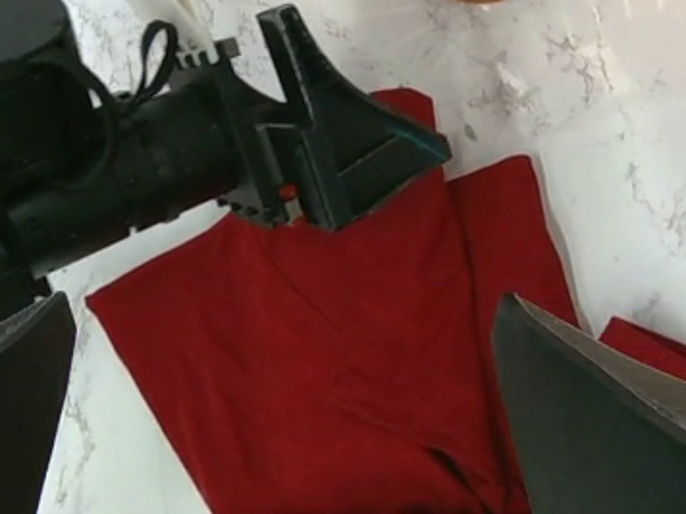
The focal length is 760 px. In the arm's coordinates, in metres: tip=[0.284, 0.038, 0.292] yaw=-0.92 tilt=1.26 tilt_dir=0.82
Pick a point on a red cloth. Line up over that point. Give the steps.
Red cloth: at (313, 368)
Spot straight below the gripper: (536, 418)
Error right in the picture ~ -0.119 m
Error up in the picture ~ 0.032 m
Picture right, in the arm's axes = (cos(yaw), sin(yaw)) = (cos(-0.92), sin(-0.92)) = (0.606, -0.796)
Picture up, in the arm's axes = (-sin(yaw), cos(yaw)) = (0.796, 0.606)
Move = error right * picture right + error up * picture up = -0.119 * (0.606, -0.796) + 0.032 * (0.796, 0.606) = (-0.047, 0.114) m
Goal = tip + move = (0.284, 0.038) + (-0.047, 0.114) = (0.237, 0.152) m
Length of the move = sqrt((-0.047)**2 + 0.114**2) = 0.123 m
Lined up already (within 0.02 m)? 0.123 >= 0.02, so no
